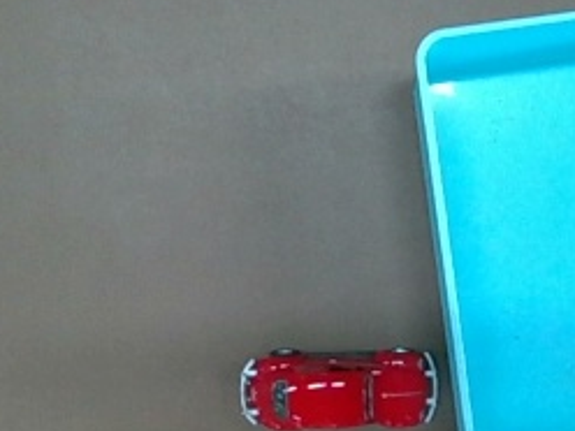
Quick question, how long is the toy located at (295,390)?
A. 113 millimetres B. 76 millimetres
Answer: A
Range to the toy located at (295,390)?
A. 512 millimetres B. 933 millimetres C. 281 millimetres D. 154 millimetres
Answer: A
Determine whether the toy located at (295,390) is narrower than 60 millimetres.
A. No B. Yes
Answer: B
